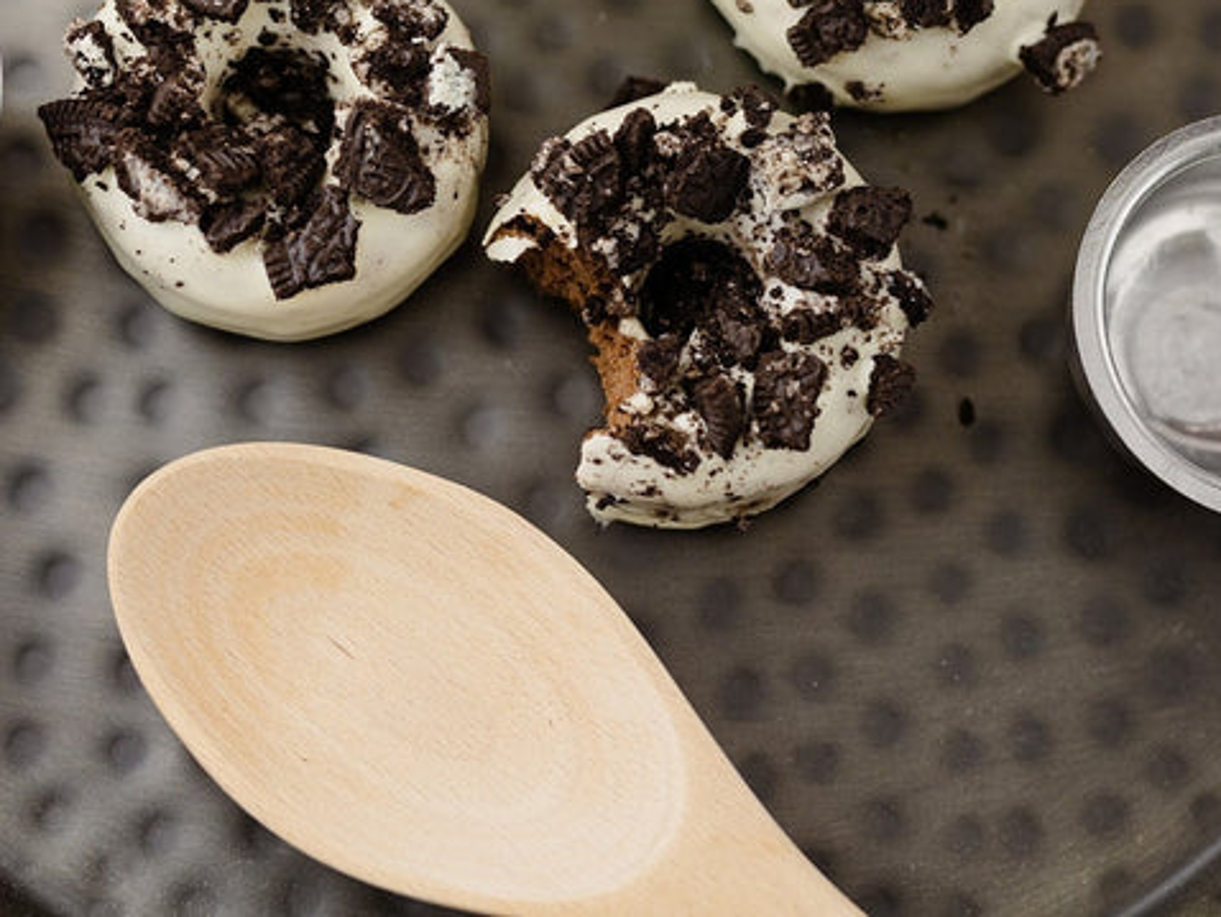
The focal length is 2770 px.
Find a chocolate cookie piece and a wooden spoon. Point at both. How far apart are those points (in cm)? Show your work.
Chocolate cookie piece: pixel (315, 249), depth ≈ 46.3 cm
Wooden spoon: pixel (432, 696), depth ≈ 45.6 cm
Gap across the image ≈ 7.6 cm
Depth gap = 46.3 − 45.6 = 0.7 cm
Straight-line distance = √(gap across the image² + depth gap²) = √(7.6² + 0.7²) = 7.6 cm
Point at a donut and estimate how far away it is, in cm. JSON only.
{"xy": [274, 118], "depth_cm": 48.5}
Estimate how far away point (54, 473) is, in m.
0.481
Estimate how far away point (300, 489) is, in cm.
45.6
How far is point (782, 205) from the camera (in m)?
0.468
